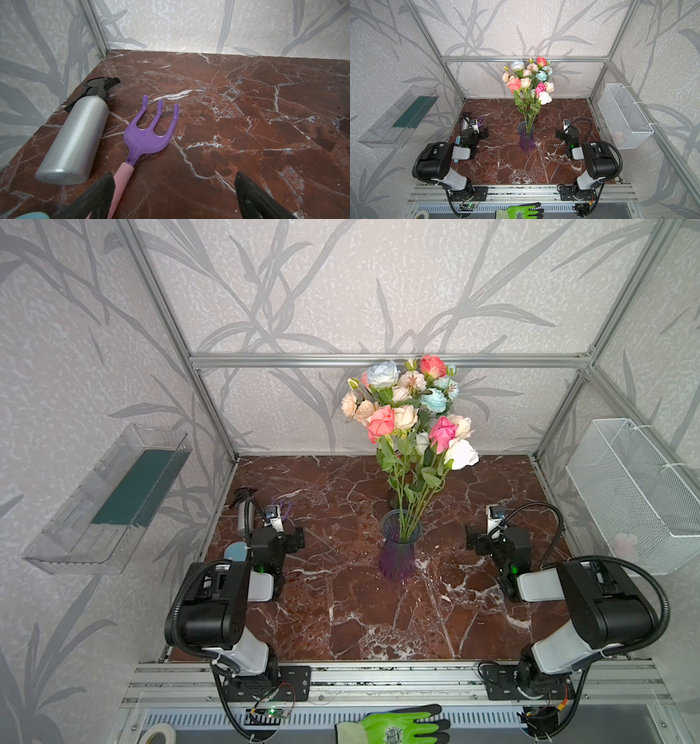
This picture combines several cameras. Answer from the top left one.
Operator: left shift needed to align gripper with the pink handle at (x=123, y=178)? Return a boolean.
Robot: true
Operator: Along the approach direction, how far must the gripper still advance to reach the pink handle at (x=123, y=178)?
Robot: 1.3 inches
